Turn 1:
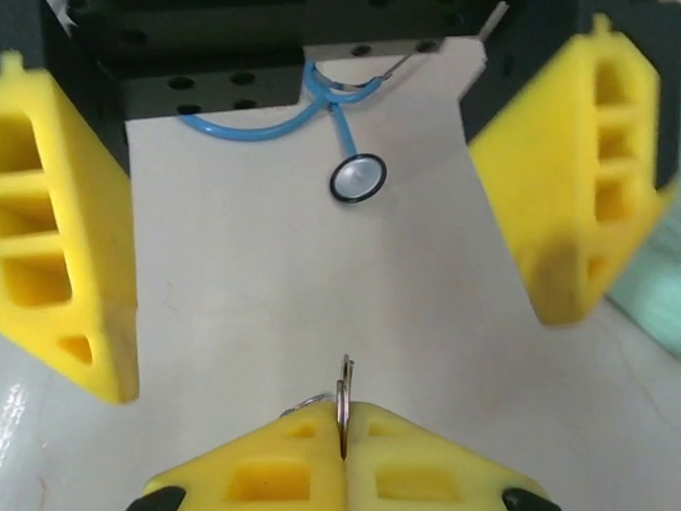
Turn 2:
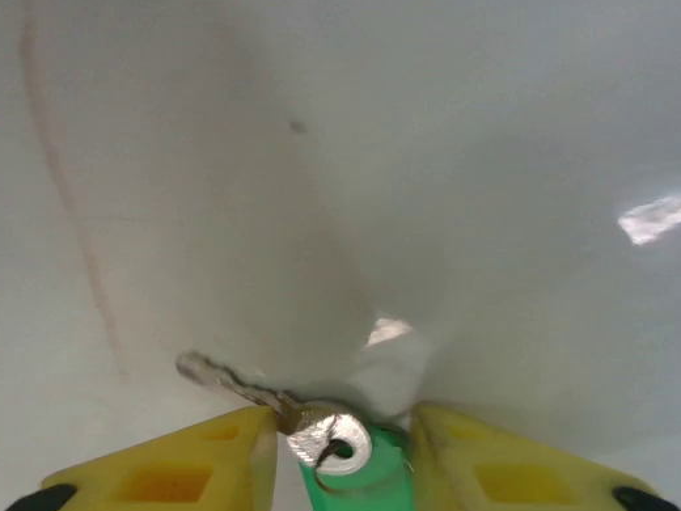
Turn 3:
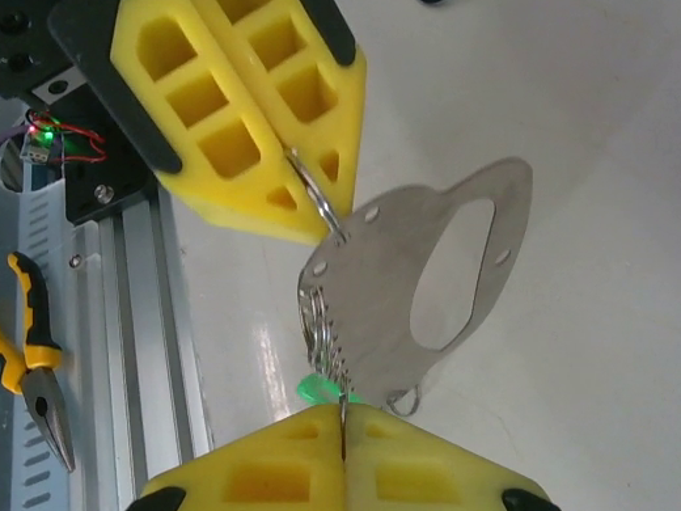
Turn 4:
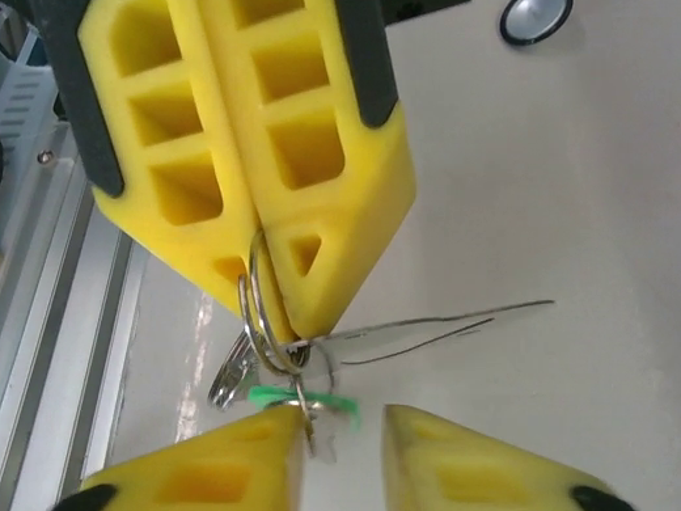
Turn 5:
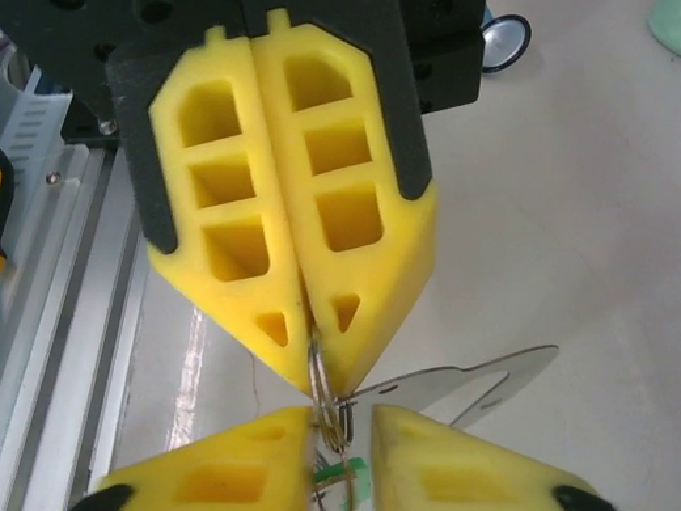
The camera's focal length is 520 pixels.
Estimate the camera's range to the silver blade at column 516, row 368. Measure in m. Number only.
0.256

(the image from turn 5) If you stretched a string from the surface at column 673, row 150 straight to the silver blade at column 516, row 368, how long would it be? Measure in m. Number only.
0.186

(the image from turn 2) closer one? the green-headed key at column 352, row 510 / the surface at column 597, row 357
surface at column 597, row 357

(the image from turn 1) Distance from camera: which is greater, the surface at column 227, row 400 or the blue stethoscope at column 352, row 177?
blue stethoscope at column 352, row 177

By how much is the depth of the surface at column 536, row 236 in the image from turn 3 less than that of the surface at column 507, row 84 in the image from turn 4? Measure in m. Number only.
0.051

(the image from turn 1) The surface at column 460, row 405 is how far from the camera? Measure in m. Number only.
0.304

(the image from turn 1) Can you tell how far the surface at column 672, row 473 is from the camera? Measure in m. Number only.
0.306

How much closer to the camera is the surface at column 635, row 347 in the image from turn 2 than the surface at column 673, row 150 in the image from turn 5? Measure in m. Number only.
0.246

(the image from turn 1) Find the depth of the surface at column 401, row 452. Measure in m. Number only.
0.073

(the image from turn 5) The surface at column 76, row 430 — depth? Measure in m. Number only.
0.258

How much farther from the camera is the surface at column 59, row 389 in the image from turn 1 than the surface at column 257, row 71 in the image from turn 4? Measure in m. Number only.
0.183

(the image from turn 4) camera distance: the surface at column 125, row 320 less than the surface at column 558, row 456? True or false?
False.

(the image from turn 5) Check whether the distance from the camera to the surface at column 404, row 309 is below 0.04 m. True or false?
False.

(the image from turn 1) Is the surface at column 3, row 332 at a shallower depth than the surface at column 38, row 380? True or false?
True.

